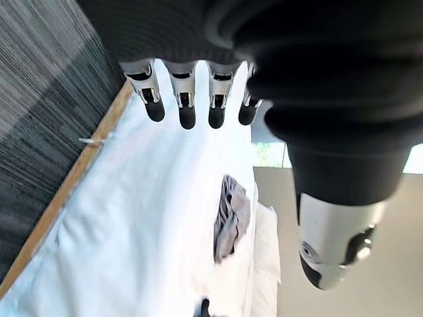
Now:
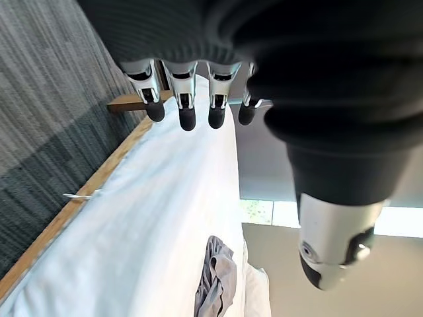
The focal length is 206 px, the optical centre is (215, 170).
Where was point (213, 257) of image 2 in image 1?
[228, 194]
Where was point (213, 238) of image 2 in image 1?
[227, 177]
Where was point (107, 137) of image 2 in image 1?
[108, 78]
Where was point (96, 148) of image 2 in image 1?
[99, 91]
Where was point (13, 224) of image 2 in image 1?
[38, 171]
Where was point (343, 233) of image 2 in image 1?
on the gripper
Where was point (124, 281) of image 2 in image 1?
[152, 211]
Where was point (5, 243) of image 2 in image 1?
[35, 189]
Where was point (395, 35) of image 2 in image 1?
on the gripper
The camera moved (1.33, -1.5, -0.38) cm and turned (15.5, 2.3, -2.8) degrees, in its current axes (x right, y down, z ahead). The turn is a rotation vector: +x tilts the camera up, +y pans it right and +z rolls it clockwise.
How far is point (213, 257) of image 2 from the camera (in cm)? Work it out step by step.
In image 1: (228, 194)
Lens distortion: small
Without the rotation = (228, 194) rotated by (-15.5, -2.3, 2.8) degrees = (218, 254)
Shift in x = 218 − 213 = 5 px, too small to triangulate
Depth by eye ≈ 48.7 cm
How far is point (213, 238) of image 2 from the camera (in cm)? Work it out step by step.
In image 1: (227, 177)
Lens distortion: small
Without the rotation = (227, 177) rotated by (-15.5, -2.3, 2.8) degrees = (217, 235)
Shift in x = 217 − 213 = 4 px, too small to triangulate
Depth by eye ≈ 51.9 cm
